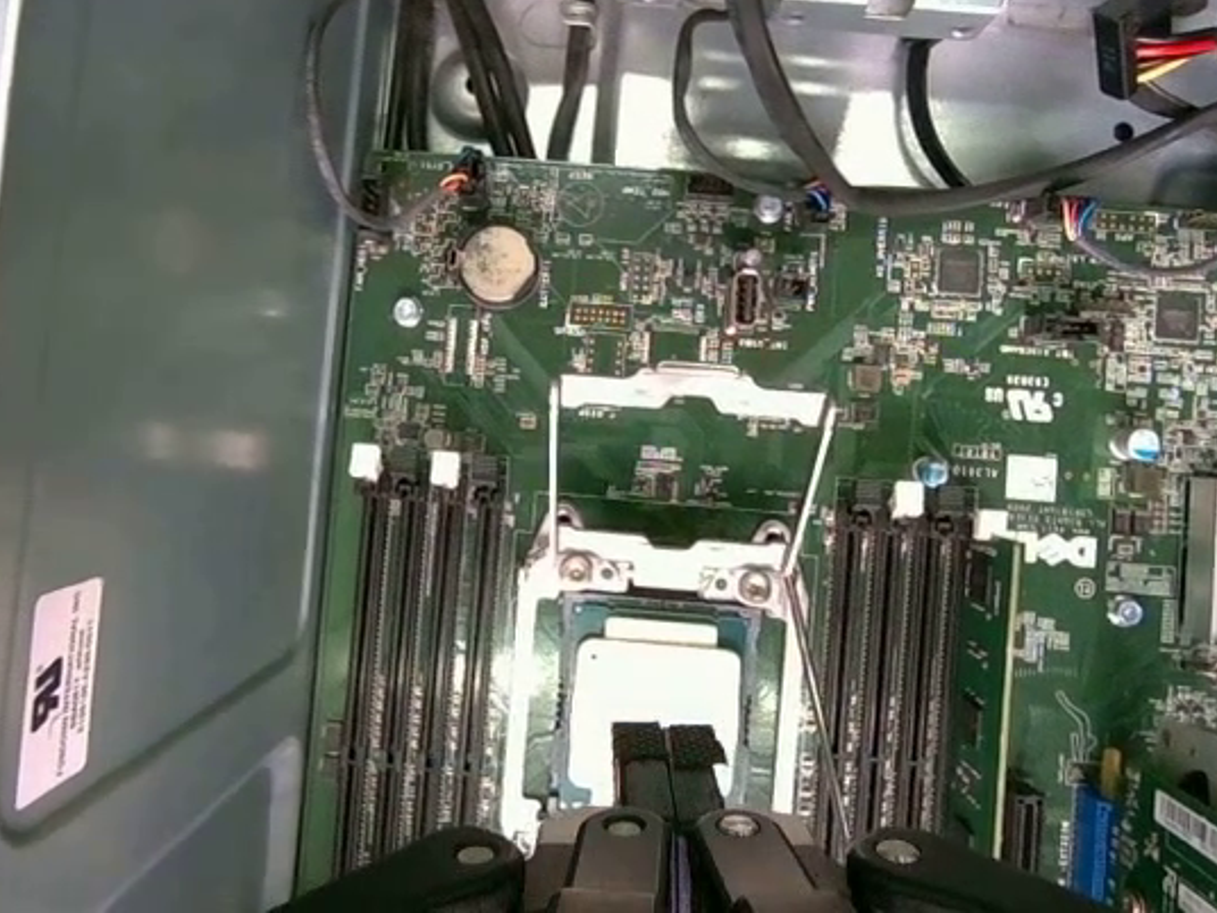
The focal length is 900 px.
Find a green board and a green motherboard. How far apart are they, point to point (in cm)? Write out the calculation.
Green board: at (968, 344), depth ≈ 23.8 cm
Green motherboard: at (1029, 403), depth ≈ 23.7 cm
Difference across the image ≈ 2.2 cm
Depth difference = 23.8 - 23.7 = 0.1 cm
Distance = √(difference across the image² + depth difference²) = √(2.2² + 0.1²) = 2.2 cm
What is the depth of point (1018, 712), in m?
0.234
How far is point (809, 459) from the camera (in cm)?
23.8
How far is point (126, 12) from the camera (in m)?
0.134
